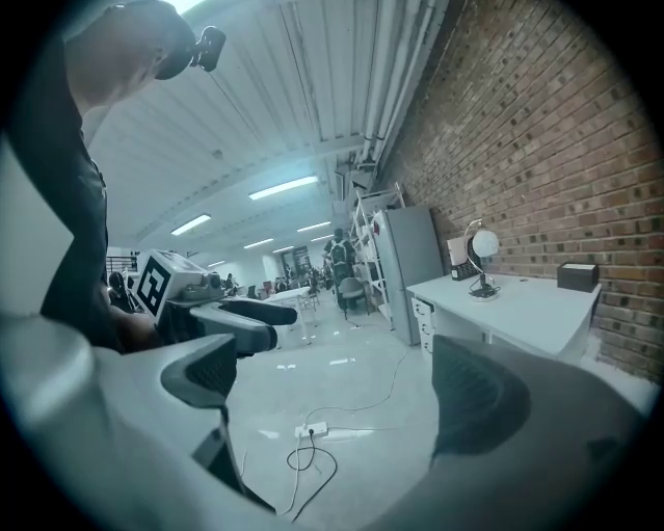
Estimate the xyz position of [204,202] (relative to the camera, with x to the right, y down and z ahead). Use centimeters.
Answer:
(-230.2, -113.6, 224.6)

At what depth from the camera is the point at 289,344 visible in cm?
228.0

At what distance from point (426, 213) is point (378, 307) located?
5.451 ft

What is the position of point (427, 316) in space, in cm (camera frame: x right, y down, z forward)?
(70.3, 37.7, 102.7)

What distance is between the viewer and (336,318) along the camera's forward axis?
10.028 feet

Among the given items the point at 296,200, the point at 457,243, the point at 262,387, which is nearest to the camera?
the point at 457,243

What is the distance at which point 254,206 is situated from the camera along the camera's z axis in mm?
3299

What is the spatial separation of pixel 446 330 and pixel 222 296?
131.0 cm

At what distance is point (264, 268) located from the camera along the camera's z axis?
3722 millimetres

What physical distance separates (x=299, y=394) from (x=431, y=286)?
4.860 feet

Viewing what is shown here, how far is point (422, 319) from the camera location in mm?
1120

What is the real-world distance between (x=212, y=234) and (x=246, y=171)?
2.66m

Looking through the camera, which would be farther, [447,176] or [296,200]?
[296,200]

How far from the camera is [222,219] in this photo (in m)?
3.39

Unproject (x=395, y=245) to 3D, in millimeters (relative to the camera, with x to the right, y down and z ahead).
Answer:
(627, -194, 1483)

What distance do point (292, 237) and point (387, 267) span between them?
103.58 inches

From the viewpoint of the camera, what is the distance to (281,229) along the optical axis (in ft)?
12.19

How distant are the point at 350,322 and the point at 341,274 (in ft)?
2.87

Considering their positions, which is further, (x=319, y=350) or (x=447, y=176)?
(x=319, y=350)

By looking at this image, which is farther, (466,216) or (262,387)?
(262,387)

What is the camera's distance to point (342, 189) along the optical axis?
3.10 meters

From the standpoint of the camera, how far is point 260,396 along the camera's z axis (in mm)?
1177

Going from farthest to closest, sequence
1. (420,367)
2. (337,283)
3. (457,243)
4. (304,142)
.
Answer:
(337,283) → (304,142) → (420,367) → (457,243)
